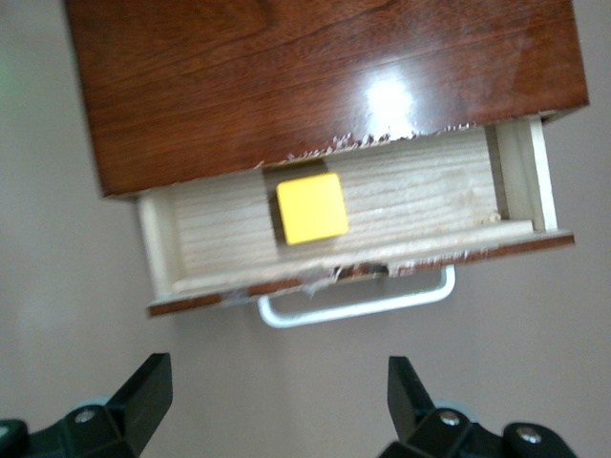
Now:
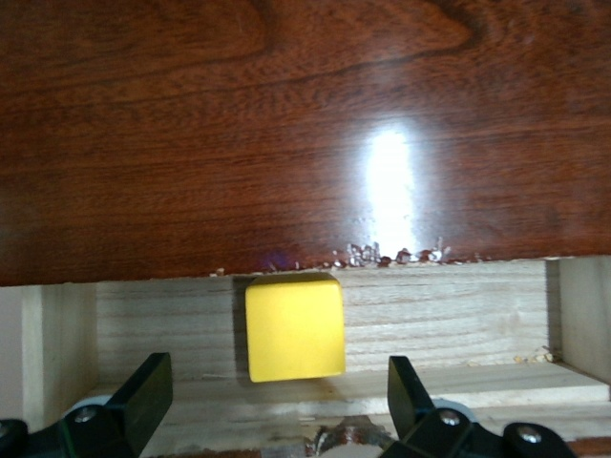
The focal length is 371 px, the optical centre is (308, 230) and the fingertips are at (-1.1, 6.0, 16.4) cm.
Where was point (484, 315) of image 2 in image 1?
[447, 193]
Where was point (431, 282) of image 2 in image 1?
[405, 175]
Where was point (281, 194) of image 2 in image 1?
[289, 113]
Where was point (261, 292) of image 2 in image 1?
[286, 185]
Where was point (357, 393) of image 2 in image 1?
[361, 249]
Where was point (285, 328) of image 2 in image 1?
[306, 206]
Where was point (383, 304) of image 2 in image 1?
[373, 195]
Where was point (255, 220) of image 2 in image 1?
[276, 131]
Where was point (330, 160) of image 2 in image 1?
[316, 88]
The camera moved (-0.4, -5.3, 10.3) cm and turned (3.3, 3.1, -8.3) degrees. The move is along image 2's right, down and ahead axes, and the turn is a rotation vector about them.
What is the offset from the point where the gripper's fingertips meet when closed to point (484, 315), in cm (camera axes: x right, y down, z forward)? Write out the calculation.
Same point in image 1: (447, 193)
Lens distortion: small
With the camera's turn undone = (447, 193) rotated by (-3.3, -3.1, 8.3) degrees = (427, 233)
Disparity in y = 233 − 315 = -82 px
Pixels from centre = 233 − 230 = 3 px
Depth = (focal length × move down − pixels from centre × move ahead) ÷ disparity = (371 × (-5.3) − 3 × 10.3) ÷ (-82) = (-1966.3 − 30.9) ÷ (-82) = -1997.2 ÷ (-82) = 24.4 cm
Right of the camera = (x − centre x) × depth ÷ focal length = (484 − 308) × 24.4 ÷ 371 = 11.6 cm
Down from the camera = (y − centre y) × depth ÷ focal length = (315 − 230) × 24.4 ÷ 371 = 5.6 cm
Offset = (right, down, depth) − fingertips = (11.6, 5.6, 24.4) − (-1.1, 6.0, 16.4) = (12.7, -0.4, 8.0) cm
Would closing now pinch that exact spot? no
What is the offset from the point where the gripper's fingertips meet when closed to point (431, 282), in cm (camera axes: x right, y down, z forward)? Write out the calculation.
Same point in image 1: (405, 175)
Lens distortion: small
With the camera's turn undone = (405, 175) rotated by (-3.3, -3.1, 8.3) degrees = (389, 210)
Disparity in y = 210 − 282 = -72 px
Pixels from centre = 210 − 230 = -20 px
Depth = (focal length × move down − pixels from centre × move ahead) ÷ disparity = (371 × (-5.3) − (-20) × 10.3) ÷ (-72) = (-1966.3 − (-206)) ÷ (-72) = -1760.3 ÷ (-72) = 24.4 cm
Right of the camera = (x − centre x) × depth ÷ focal length = (431 − 308) × 24.4 ÷ 371 = 8.1 cm
Down from the camera = (y − centre y) × depth ÷ focal length = (282 − 230) × 24.4 ÷ 371 = 3.4 cm
Offset = (right, down, depth) − fingertips = (8.1, 3.4, 24.4) − (-1.1, 6.0, 16.4) = (9.2, -2.6, 8.0) cm
Would closing now pinch that exact spot? no
